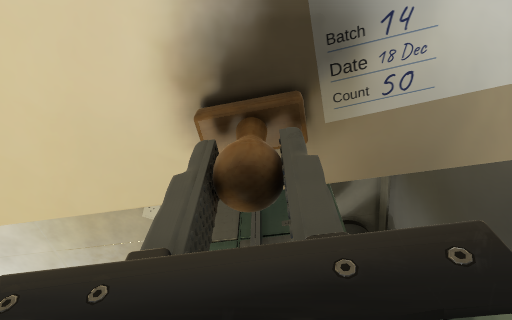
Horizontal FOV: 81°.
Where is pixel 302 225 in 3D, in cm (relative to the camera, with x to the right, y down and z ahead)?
(1.4, 1.9, 8.8)

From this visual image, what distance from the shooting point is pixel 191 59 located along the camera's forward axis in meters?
0.167

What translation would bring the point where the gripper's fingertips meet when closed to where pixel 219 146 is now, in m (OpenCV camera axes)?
(-0.018, -0.003, 0.023)

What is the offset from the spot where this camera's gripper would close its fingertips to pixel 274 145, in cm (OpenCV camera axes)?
(1.4, -0.4, 2.2)

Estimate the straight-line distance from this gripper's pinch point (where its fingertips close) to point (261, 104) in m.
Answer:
0.028

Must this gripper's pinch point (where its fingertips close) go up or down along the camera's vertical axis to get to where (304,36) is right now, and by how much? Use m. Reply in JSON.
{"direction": "up", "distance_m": 0.061}

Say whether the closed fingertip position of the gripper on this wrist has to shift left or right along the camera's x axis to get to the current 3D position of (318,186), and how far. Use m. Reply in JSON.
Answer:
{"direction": "right", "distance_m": 0.024}

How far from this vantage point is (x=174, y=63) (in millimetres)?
168

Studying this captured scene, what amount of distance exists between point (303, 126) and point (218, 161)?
64 mm

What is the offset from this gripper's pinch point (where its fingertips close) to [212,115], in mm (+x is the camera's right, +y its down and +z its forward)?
(-21, -20, 13)

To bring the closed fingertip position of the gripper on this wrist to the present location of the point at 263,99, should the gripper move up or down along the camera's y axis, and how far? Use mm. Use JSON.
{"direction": "up", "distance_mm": 29}

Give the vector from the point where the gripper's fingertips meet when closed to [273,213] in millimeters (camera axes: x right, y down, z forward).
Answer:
(53, 157, 704)

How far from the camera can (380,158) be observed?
0.649ft

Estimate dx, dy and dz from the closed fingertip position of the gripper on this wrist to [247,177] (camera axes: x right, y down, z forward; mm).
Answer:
(-1, 11, -35)

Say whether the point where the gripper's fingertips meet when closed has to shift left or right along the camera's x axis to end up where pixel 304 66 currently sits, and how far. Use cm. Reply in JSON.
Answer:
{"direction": "right", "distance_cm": 3.0}

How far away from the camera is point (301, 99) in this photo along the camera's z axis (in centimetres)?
16.1

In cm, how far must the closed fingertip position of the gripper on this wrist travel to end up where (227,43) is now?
6.0

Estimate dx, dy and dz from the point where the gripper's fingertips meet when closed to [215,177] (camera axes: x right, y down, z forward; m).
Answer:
(-0.014, 0.012, -0.029)

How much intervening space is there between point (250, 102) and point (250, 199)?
6.8 centimetres
